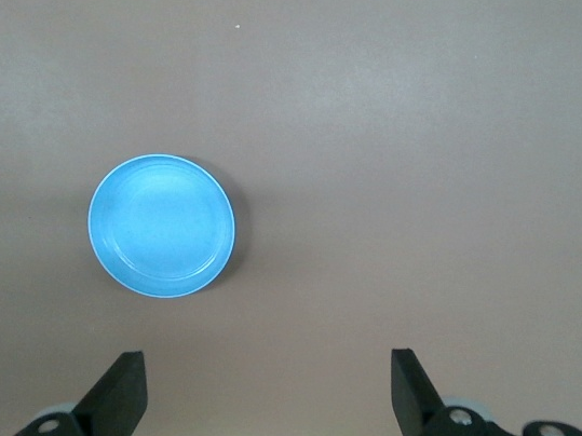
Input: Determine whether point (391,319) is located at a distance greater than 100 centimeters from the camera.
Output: nope
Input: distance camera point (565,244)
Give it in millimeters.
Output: 576
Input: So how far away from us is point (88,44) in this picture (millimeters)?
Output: 537
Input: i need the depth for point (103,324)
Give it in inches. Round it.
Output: 24
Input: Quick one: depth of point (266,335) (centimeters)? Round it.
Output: 61
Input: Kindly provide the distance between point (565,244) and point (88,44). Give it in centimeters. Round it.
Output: 70
